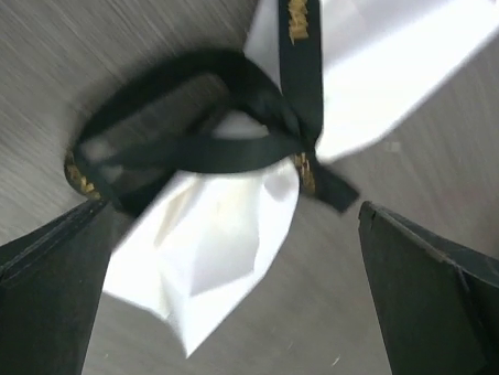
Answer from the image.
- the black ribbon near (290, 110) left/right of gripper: Right
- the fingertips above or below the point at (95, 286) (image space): Above
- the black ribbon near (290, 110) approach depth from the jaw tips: 10 cm
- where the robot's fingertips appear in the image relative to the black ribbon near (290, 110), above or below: Below
